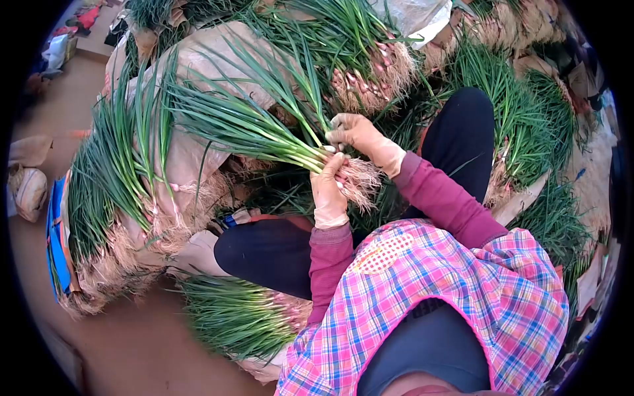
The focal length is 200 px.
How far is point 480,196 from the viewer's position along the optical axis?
0.387 meters

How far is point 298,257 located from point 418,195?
263mm

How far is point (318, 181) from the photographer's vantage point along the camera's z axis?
1.220 feet

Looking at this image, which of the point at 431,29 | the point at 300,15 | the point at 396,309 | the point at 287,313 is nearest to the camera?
the point at 396,309

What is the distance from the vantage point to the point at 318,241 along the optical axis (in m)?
0.371

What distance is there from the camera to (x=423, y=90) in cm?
57.5

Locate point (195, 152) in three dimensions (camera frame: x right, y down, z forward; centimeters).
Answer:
(-31.7, -10.4, 45.4)

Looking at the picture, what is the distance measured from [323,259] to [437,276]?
0.714ft

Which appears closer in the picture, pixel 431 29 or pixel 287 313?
pixel 431 29

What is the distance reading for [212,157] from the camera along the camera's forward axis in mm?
475

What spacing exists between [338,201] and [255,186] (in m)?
0.345

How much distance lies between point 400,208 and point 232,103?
603mm

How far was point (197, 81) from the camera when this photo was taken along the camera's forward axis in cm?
42.3

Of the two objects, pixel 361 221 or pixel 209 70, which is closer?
pixel 209 70

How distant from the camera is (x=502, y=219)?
17.69 inches

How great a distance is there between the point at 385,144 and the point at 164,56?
0.756m

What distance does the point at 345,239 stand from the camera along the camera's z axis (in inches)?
14.72

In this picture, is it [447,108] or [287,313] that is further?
[287,313]

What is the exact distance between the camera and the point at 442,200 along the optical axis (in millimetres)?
320

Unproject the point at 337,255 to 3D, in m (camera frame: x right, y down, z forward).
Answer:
(0.038, 0.116, 0.361)

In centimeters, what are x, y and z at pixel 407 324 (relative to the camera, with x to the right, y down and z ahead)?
(11.0, 16.2, 19.2)

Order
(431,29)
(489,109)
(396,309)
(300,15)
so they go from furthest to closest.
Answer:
1. (300,15)
2. (431,29)
3. (489,109)
4. (396,309)

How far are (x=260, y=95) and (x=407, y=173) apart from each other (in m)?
0.366
